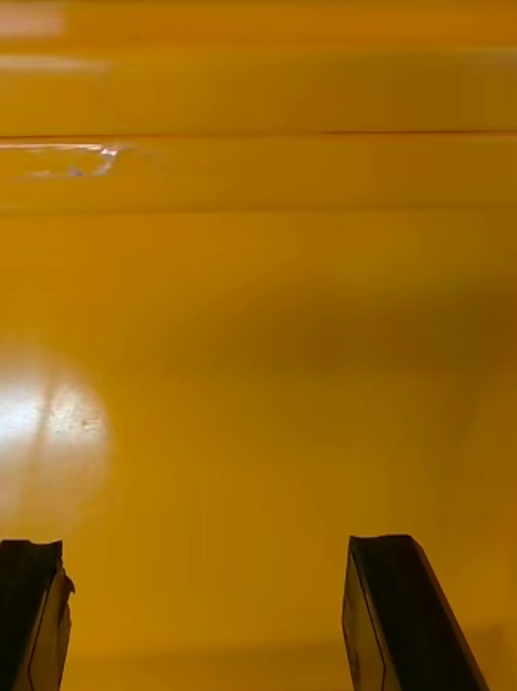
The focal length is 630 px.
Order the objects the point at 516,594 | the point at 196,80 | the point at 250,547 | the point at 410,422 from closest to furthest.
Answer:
the point at 196,80
the point at 410,422
the point at 250,547
the point at 516,594

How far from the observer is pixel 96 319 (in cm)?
19.5

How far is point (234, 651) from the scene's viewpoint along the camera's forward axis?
292 mm

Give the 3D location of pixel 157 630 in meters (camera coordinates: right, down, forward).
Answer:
(-0.043, 0.119, 0.278)

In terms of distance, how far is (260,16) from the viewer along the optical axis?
0.153m

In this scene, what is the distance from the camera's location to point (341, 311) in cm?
20.6

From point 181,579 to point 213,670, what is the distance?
61 mm

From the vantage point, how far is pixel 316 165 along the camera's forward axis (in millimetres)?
112

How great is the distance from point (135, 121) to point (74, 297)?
96mm

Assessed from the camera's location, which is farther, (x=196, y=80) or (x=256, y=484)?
(x=256, y=484)

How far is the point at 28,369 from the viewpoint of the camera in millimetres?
201

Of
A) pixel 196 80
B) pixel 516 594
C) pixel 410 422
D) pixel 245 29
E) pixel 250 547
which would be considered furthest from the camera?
pixel 516 594

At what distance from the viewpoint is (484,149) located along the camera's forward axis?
0.114m

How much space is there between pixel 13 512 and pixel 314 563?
120 millimetres

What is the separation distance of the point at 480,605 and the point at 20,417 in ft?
0.706

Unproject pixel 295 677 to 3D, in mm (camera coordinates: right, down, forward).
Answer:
(16, 149, 307)

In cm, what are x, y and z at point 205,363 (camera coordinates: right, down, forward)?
(-1.8, 0.5, 20.9)

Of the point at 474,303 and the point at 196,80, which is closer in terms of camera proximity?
the point at 196,80

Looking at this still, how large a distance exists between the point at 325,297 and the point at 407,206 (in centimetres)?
8.4

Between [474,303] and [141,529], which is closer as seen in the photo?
[474,303]

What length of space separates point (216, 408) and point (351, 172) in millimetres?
122

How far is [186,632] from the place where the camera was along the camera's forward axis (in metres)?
0.281

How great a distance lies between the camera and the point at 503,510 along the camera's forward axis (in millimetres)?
266
